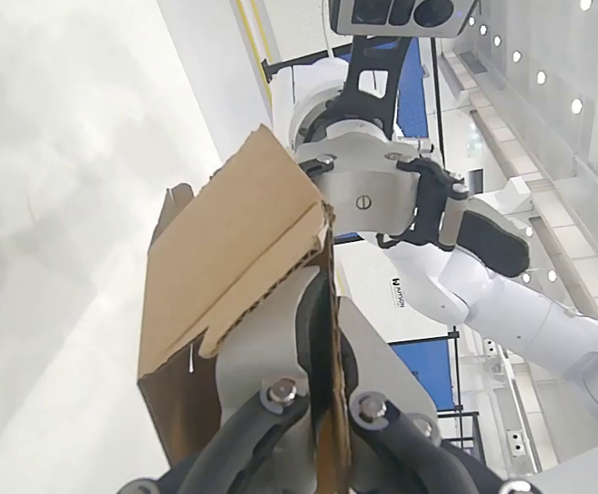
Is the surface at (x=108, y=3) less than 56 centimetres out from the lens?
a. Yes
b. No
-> a. Yes
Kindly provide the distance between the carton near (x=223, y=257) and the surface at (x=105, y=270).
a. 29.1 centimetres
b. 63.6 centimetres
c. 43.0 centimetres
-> a. 29.1 centimetres
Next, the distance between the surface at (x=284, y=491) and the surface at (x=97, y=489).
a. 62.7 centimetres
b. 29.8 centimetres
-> b. 29.8 centimetres
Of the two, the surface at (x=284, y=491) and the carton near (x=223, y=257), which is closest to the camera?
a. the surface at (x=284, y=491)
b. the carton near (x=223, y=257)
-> a. the surface at (x=284, y=491)
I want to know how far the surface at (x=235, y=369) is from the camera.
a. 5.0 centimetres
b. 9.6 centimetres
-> b. 9.6 centimetres
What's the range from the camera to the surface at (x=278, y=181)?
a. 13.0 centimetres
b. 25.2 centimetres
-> a. 13.0 centimetres
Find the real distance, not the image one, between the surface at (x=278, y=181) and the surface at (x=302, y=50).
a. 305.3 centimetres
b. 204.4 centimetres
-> a. 305.3 centimetres
